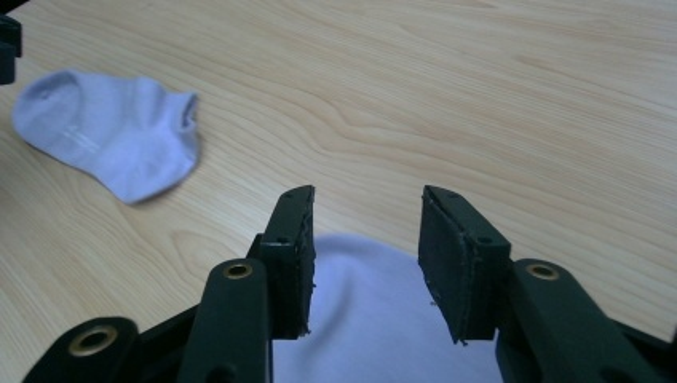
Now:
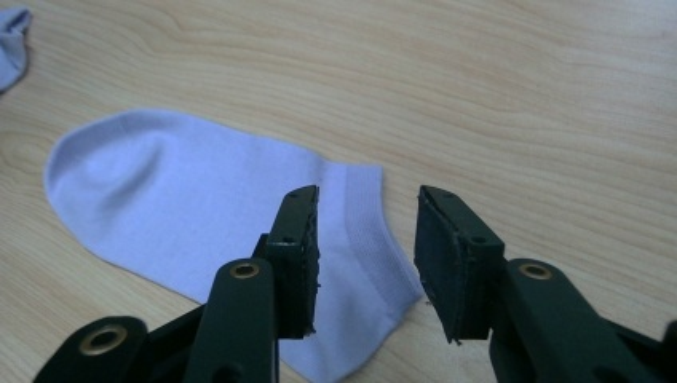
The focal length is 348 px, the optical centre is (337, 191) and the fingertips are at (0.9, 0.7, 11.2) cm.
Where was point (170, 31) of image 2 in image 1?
[335, 124]
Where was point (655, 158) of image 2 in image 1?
out of view
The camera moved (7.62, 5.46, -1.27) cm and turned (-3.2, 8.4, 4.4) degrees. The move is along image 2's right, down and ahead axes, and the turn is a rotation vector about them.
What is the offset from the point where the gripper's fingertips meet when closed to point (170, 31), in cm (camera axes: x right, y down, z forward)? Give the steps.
Same point in image 1: (335, 124)
Lens distortion: small
Without the rotation = (335, 124) rotated by (3.2, -8.4, -4.4) degrees = (277, 105)
Parallax in x = 277 - 170 = 107 px
Pixels from centre = 277 - 337 = -60 px
Depth = (focal length · move right - pixels from centre · move ahead) / parallax = (348 · 7.62 - (-60) · (-1.27)) / 107 = (2651.76 - 76.2) / 107 = 2575.56 / 107 = 24.1 cm
Right of the camera ≈ -11.7 cm
Down from the camera ≈ -11.2 cm
Offset = (right, down, depth) - fingertips = (-11.7, -11.2, 24.1) - (0.9, 0.7, 11.2) = (-12.6, -11.9, 12.9) cm
Between the fingers? no
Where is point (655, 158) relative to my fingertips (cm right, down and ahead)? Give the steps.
Same point in image 1: out of view, so can't triangulate
Estimated depth ≈ 16.1 cm
Right of the camera = (x - centre x) · depth / focal length = (655 - 337) · 16.1 / 348 = 14.7 cm
Down from the camera = (y - centre y) · depth / focal length = (158 - 191) · 16.1 / 348 = -1.5 cm
Offset = (right, down, depth) - fingertips = (14.7, -1.5, 16.1) - (0.9, 0.7, 11.2) = (13.8, -2.2, 4.9) cm
Between the fingers? no
